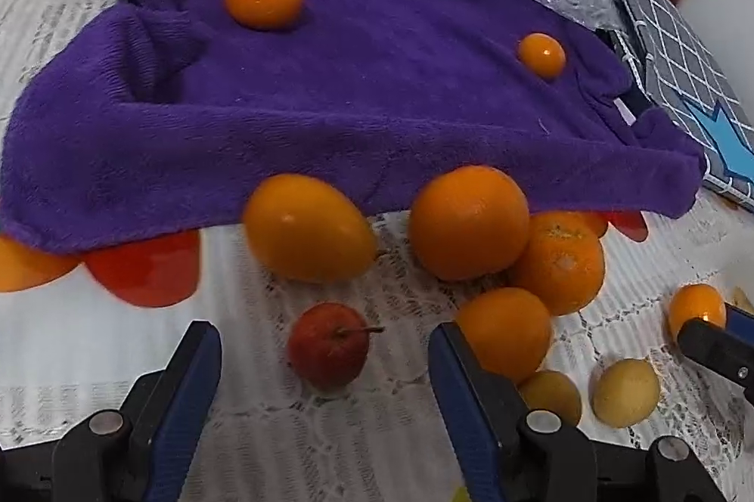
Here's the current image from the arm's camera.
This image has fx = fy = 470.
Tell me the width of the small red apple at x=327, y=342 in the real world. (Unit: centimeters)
2.2 cm wide.
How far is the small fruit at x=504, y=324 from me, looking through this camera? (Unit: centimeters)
The depth is 12.7 cm.
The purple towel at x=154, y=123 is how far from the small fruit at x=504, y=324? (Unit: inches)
Close to 4.6 in.
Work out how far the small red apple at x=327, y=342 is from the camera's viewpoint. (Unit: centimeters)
12.0 cm.
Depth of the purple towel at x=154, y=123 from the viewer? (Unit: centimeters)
Around 12.4 cm.
